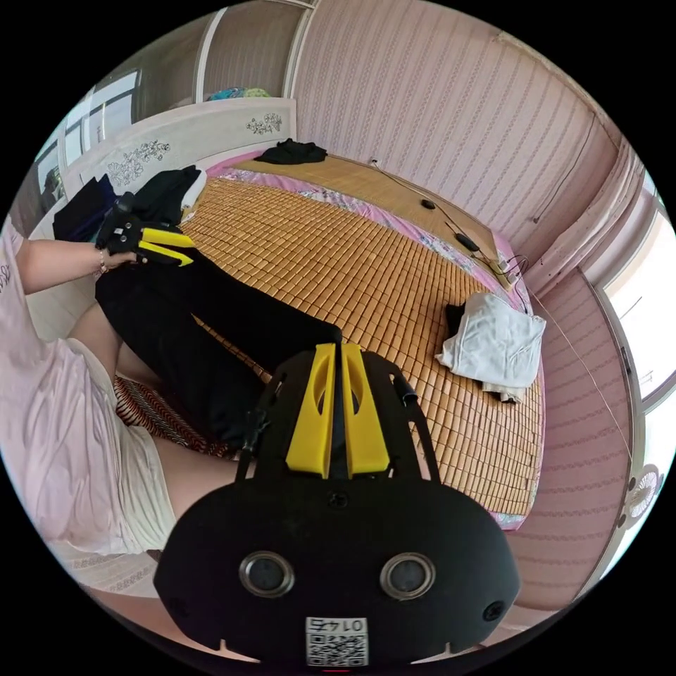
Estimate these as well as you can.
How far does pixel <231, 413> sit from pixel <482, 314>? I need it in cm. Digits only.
63.1
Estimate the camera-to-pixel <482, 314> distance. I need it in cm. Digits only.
44.0
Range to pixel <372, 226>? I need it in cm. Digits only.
72.0
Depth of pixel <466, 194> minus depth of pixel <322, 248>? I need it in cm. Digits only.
53.5
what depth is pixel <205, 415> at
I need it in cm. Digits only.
33.2
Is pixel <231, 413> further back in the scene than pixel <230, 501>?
yes
